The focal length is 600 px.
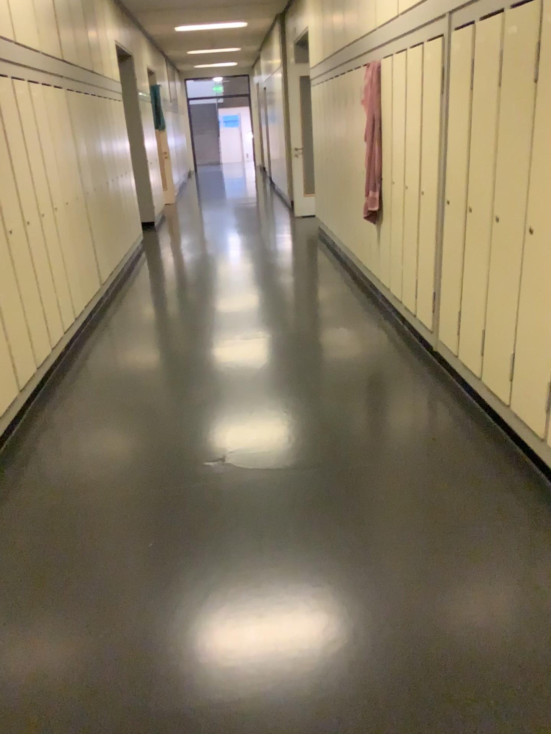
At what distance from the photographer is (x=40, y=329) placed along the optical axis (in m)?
3.54

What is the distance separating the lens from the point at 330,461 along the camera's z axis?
2.70 m

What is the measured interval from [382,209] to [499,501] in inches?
106

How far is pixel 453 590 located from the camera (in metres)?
1.92

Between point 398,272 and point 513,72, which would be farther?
point 398,272

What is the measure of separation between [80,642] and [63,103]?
3937 mm

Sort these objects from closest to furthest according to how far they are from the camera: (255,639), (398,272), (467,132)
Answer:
(255,639), (467,132), (398,272)

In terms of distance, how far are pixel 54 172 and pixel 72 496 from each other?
246 cm

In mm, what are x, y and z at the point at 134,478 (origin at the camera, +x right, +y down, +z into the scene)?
(-617, 531, 2674)

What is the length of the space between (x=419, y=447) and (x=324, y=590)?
1001 mm

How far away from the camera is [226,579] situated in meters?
2.04

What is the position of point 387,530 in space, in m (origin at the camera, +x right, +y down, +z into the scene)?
(0.42, 0.63, 2.23)

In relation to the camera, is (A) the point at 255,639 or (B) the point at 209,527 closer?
(A) the point at 255,639

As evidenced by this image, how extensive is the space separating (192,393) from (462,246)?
5.44 feet

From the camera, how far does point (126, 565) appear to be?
214 cm

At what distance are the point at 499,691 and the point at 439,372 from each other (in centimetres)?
209

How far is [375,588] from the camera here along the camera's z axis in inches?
77.0

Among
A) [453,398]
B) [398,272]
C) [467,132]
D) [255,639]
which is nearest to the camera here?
[255,639]

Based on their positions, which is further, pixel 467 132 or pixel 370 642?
pixel 467 132

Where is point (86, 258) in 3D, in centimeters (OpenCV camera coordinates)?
(-146, -79, 470)

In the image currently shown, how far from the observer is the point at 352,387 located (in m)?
3.38

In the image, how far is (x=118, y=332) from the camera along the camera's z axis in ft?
14.9

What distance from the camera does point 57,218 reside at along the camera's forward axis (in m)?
4.06
